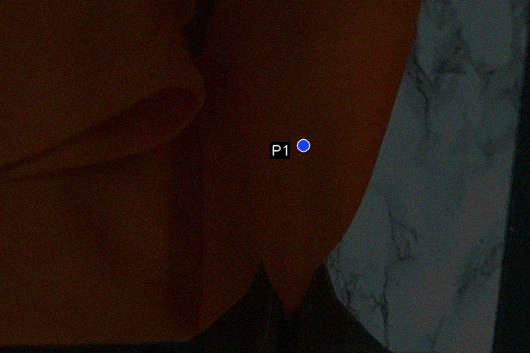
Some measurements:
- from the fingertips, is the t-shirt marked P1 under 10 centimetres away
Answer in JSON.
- {"value": true}
